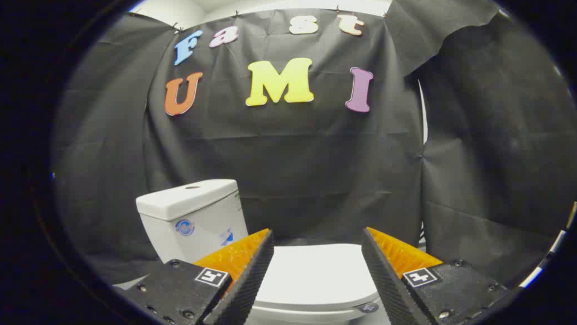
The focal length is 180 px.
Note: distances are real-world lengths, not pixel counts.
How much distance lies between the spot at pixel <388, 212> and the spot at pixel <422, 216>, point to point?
231 mm
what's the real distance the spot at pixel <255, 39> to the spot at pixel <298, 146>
884 mm
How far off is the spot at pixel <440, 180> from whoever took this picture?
684 mm
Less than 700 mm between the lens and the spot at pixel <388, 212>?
no
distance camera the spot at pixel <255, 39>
902 mm
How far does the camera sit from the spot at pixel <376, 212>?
976 mm
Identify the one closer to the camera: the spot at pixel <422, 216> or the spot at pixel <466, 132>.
the spot at pixel <466, 132>
